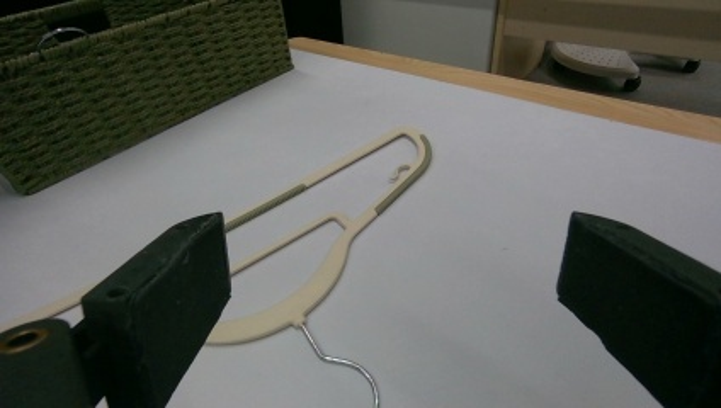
1. What's the distance to the olive woven basket near (128, 77) from the camera position? [m] Tell me briefly.
0.404 m from the camera.
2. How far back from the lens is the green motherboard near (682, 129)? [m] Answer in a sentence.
This photo doesn't show any green motherboard.
